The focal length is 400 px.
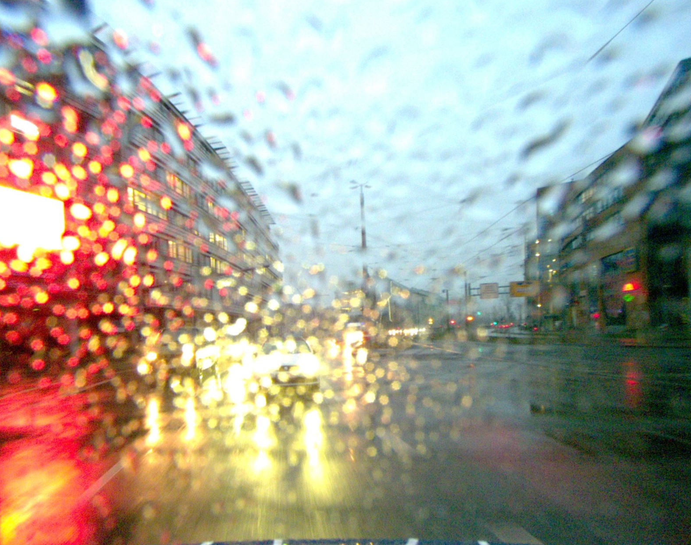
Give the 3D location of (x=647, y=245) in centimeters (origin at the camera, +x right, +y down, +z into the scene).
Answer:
(3441, -243, 5497)

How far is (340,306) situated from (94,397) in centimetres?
1513

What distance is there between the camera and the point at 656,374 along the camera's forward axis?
12195 mm

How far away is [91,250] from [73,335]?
20.4 feet

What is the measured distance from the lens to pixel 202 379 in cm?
1308

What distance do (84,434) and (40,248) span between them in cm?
2357

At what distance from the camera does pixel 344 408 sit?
815cm

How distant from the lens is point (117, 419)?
724 cm

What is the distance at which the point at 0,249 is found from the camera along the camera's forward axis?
71.5 feet

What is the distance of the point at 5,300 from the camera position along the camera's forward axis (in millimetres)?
21535

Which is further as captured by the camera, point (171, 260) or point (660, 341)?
point (171, 260)

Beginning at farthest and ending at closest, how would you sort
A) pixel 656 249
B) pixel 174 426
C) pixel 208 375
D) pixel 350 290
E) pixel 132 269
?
1. pixel 656 249
2. pixel 132 269
3. pixel 350 290
4. pixel 208 375
5. pixel 174 426

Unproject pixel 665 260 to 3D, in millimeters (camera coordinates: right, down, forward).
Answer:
(37910, -710, 57138)

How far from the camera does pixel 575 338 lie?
3240 cm

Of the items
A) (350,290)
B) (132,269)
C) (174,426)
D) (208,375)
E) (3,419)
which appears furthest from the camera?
(132,269)

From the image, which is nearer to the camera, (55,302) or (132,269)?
(55,302)

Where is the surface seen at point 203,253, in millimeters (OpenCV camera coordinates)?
(-15617, -2070, 41891)

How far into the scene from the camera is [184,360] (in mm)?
12408

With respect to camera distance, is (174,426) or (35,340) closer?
(174,426)

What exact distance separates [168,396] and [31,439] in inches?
260

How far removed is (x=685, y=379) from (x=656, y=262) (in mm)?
54305

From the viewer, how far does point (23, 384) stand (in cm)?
1292

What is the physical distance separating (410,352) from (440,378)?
12.1 metres
